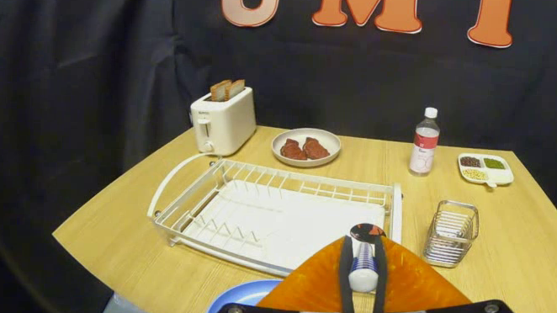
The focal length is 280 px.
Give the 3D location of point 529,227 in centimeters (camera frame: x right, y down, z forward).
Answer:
(47.0, 18.8, 35.8)

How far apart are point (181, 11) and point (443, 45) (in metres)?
0.94

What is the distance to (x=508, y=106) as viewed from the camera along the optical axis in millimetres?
636

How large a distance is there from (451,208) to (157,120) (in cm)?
101.2

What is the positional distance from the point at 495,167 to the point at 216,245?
26.72 inches

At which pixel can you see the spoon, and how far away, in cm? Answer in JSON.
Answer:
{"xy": [363, 257], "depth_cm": 12.2}

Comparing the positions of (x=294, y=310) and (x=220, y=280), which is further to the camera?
(x=220, y=280)

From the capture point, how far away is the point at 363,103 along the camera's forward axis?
2.769ft

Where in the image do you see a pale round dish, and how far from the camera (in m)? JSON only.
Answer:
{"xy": [306, 147], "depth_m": 0.741}

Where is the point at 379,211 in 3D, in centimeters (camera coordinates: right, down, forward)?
(18.7, 12.6, 49.5)

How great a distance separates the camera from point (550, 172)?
61.4 cm

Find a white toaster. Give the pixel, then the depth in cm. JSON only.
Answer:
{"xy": [222, 121], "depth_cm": 66.6}

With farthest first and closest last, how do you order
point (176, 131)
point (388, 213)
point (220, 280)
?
1. point (176, 131)
2. point (388, 213)
3. point (220, 280)

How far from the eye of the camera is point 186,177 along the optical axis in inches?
25.59

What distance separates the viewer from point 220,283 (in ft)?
1.25

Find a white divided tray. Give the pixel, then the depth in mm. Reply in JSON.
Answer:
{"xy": [485, 170], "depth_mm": 548}

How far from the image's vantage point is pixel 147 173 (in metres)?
0.67

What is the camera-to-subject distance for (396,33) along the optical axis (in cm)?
68.7

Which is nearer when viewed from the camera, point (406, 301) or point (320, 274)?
point (406, 301)

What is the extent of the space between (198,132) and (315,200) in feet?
1.16

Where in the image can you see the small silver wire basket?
(450, 232)

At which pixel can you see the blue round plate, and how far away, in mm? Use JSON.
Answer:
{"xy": [240, 299], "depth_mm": 337}

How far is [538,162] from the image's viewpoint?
2.095 feet
